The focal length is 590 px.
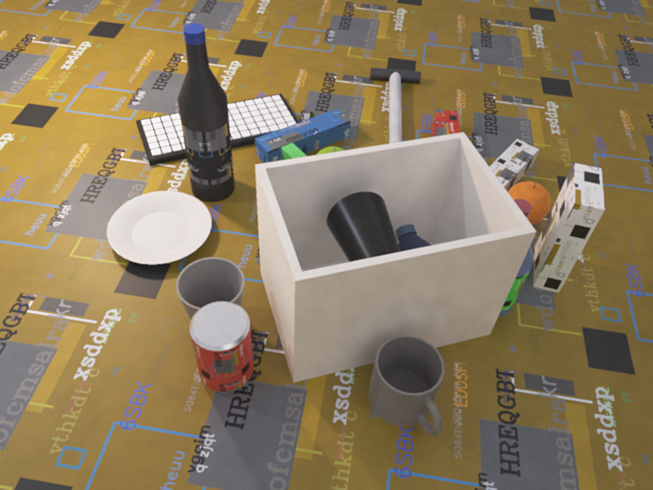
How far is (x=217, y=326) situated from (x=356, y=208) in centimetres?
23.2

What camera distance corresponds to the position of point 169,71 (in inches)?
51.25

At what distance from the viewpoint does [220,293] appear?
0.87 meters

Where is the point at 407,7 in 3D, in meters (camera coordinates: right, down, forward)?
(0.214, -0.624, 1.561)

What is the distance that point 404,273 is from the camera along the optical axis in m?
0.69

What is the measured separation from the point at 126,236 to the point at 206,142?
201 millimetres

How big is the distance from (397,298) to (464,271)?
8.9 centimetres

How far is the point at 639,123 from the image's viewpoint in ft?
4.12

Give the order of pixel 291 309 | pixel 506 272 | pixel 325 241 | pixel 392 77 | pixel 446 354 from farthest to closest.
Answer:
pixel 392 77, pixel 325 241, pixel 446 354, pixel 506 272, pixel 291 309

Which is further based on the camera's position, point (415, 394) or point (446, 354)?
point (446, 354)

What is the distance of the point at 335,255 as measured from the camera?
0.94m

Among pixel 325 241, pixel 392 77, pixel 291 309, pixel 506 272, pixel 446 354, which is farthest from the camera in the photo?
pixel 392 77

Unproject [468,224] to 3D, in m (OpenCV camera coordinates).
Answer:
(0.204, -0.030, 0.854)

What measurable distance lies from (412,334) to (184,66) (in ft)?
2.78

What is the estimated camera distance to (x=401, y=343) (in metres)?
0.78

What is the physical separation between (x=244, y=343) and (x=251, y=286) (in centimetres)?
19.2

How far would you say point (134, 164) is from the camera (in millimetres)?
1089

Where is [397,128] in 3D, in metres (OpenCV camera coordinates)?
(0.140, -0.228, 1.161)

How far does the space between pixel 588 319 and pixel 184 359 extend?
604mm

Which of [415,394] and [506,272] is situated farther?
[506,272]

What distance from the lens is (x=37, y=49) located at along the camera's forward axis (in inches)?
52.57

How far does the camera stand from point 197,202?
100.5cm

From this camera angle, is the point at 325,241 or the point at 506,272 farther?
the point at 325,241
